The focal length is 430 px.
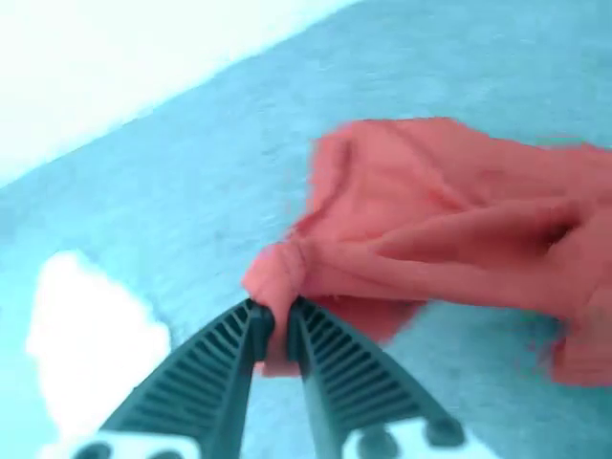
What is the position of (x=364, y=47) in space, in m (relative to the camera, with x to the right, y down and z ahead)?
(0.059, -0.179, 0.423)

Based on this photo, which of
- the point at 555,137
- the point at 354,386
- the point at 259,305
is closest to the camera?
the point at 354,386

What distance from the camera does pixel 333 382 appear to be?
0.311 ft

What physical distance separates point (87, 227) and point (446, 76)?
0.403 metres

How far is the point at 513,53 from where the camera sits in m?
0.366

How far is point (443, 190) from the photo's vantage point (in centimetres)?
30.9

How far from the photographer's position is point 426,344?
0.320 metres

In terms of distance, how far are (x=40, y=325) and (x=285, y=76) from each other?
364mm

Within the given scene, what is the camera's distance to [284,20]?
450 mm

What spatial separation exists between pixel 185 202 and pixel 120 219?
0.274ft

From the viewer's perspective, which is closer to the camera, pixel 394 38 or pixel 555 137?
pixel 555 137

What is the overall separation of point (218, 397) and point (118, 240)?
41.3cm

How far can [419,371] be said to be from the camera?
31.6 cm

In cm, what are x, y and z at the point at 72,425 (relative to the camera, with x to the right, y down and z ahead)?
(-20.6, 17.3, 38.4)

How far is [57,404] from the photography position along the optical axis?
39.8cm

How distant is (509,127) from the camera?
349 millimetres

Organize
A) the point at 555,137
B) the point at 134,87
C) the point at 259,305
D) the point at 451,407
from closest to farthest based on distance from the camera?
the point at 259,305, the point at 451,407, the point at 555,137, the point at 134,87

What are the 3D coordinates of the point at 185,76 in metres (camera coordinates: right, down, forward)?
(-0.134, -0.173, 0.485)

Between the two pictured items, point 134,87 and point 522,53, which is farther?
point 134,87

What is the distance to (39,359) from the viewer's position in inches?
17.46

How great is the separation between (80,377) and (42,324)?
0.318 ft

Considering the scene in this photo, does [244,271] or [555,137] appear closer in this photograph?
[555,137]

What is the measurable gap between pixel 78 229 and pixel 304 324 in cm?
44.9
